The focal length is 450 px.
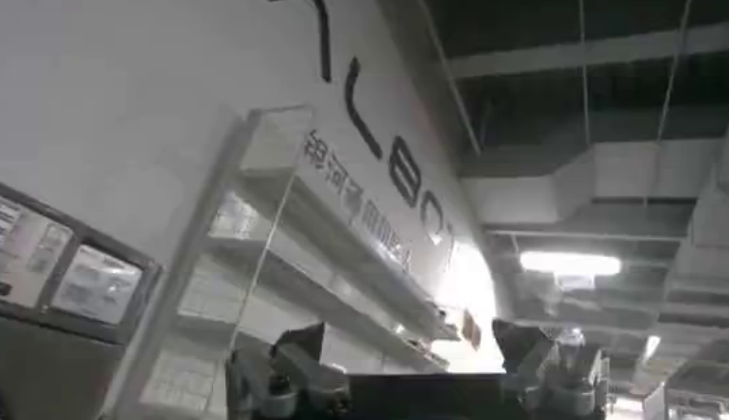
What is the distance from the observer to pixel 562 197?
15.439 ft

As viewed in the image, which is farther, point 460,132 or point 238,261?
point 460,132

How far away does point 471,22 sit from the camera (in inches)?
159.38

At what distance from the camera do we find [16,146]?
1285 millimetres

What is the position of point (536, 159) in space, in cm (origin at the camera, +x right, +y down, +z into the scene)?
(174.6, -50.6, 445.9)

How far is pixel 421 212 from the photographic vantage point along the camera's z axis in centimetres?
401.1

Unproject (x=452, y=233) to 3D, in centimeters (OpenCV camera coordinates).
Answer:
(96.2, 25.2, 482.6)

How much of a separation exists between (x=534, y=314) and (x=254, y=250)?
276.89 inches

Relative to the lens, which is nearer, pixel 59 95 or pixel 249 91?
pixel 59 95

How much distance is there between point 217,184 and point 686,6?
11.150 feet

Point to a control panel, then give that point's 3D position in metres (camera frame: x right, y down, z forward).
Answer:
(33, 263), at (-0.395, 0.064, 0.556)

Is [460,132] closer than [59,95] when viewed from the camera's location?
No

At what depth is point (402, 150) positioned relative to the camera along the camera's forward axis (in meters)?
3.603

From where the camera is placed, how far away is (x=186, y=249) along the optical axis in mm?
1784

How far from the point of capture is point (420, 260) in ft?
13.259

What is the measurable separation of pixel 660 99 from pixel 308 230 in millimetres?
3539

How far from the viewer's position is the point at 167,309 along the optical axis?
1.678 m

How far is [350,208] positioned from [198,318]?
141.1 centimetres
